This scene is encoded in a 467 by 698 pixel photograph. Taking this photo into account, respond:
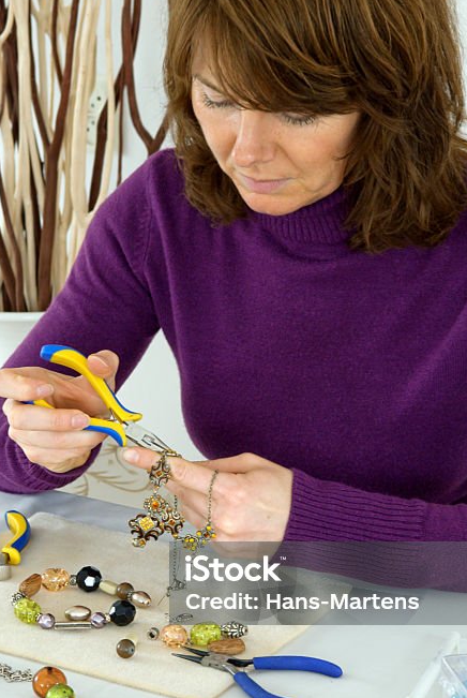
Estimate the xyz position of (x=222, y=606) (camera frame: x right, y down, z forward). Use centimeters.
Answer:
(-1, 23, 102)

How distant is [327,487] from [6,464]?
36 centimetres

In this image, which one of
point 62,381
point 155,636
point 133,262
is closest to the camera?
point 155,636

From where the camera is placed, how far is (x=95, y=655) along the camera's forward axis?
958mm

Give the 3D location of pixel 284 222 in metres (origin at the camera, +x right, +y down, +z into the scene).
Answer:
(0.06, -0.15, 1.35)

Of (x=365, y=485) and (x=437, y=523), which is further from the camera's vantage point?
(x=365, y=485)

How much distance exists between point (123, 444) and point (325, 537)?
0.21 metres

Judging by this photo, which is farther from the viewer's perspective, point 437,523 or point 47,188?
point 47,188

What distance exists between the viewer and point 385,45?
1097 millimetres

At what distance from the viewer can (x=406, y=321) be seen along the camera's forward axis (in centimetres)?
132

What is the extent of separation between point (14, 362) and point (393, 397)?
44 cm

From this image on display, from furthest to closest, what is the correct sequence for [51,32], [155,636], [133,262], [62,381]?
1. [51,32]
2. [133,262]
3. [62,381]
4. [155,636]

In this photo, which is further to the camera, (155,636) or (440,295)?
(440,295)

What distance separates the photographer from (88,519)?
4.00 feet

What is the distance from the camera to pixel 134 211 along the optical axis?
146 cm

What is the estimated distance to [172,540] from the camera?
1120 mm

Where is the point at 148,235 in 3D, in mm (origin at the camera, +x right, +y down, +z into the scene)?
(-106, -141, 1446)

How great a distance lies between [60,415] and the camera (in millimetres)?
1095

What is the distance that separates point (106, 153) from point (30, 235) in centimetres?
22

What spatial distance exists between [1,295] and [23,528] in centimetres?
122

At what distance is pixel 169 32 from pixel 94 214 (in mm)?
408

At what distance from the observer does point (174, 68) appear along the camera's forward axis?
1179 millimetres

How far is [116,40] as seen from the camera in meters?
2.41
